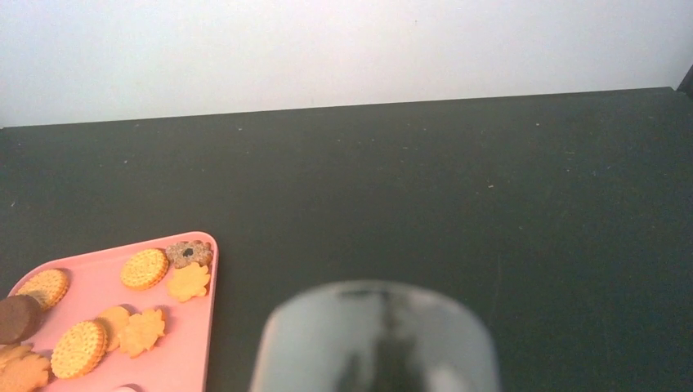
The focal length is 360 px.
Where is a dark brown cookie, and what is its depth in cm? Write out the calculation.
Pixel: (186, 252)
Opposite edges: (166, 256), (212, 251)
Size in pixels = √((212 − 166)² + (256 − 251)²) = 46 px
Actual size ≈ 5.0 cm
Distance = focal length × actual size ÷ size in pixels = 360 × 5.0 ÷ 46 = 39.1 cm
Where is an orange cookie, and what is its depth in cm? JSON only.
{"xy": [145, 269], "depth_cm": 36.3}
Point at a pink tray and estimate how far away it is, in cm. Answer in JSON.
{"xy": [169, 367], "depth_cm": 29.9}
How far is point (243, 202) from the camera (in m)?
0.429
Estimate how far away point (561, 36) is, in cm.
46.9
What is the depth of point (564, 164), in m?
0.405
